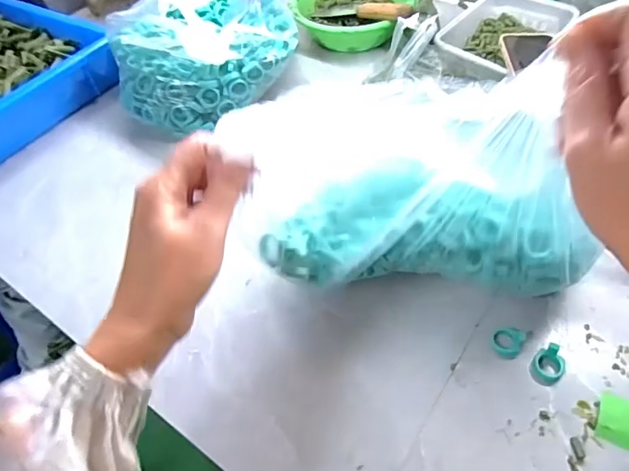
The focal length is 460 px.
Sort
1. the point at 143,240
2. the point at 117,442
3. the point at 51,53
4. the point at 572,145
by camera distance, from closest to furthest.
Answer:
the point at 572,145 → the point at 117,442 → the point at 143,240 → the point at 51,53

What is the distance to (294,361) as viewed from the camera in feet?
1.366

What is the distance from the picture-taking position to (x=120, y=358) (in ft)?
0.840

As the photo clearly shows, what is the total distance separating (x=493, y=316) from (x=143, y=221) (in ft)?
1.076

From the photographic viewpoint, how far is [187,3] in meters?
0.568

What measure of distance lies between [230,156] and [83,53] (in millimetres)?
523

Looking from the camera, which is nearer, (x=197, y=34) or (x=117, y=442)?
(x=117, y=442)

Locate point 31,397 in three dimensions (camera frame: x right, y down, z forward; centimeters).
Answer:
(-14.0, 8.0, 24.2)

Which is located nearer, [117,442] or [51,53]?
[117,442]

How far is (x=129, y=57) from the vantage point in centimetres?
63.8

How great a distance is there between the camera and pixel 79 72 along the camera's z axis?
2.267 feet

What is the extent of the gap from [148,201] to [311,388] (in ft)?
0.718

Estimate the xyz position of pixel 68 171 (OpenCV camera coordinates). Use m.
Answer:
(-0.324, -0.086, 0.628)

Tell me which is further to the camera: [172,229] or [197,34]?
[197,34]

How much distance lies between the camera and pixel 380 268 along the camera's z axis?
448 millimetres

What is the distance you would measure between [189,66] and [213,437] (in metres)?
0.447

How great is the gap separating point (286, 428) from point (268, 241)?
6.15 inches

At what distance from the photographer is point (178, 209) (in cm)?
28.5

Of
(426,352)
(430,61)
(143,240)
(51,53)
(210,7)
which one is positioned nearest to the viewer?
(143,240)

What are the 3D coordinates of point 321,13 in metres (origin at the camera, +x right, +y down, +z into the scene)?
(0.013, -0.389, 0.790)

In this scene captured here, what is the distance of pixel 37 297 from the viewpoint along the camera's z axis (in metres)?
0.516

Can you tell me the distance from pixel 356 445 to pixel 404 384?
6.5 cm

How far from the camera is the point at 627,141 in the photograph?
0.189 m
